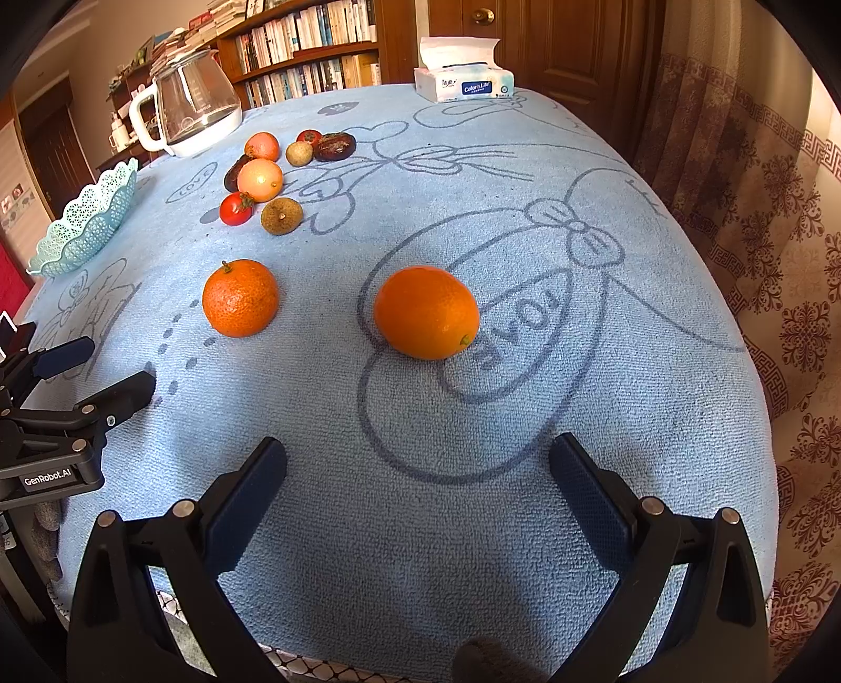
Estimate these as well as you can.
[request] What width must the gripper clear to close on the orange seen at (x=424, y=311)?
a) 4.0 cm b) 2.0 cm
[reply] a)
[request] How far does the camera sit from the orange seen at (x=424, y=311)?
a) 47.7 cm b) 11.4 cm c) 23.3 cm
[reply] b)
